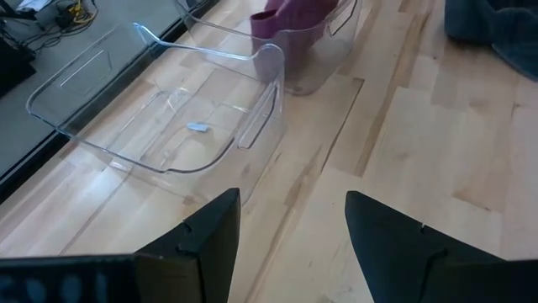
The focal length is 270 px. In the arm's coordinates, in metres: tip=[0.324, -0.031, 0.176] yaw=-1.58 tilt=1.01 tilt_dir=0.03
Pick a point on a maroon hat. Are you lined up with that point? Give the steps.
Maroon hat: pixel (290, 17)
Going straight down, the gripper lands at: (295, 292)
Gap right in the image ≈ 0.010 m
Gap up in the image ≈ 0.269 m
Image right, in the arm's axes = (cos(yaw), sin(yaw)) = (cos(-1.58), sin(-1.58)) = (-0.009, -1.000)
Image up, in the arm's axes = (-sin(yaw), cos(yaw)) = (1.000, -0.009)
Move = gap right * image right + gap up * image up = 0.010 * (-0.009, -1.000) + 0.269 * (1.000, -0.009) = (0.269, -0.012) m
Goal = tip + move = (0.324, -0.031) + (0.269, -0.012) = (0.593, -0.043) m
Distance to move = sqrt(0.269^2 + (-0.012)^2) = 0.269 m
Lined up (within 0.02 m)? 0.269 >= 0.02, so no
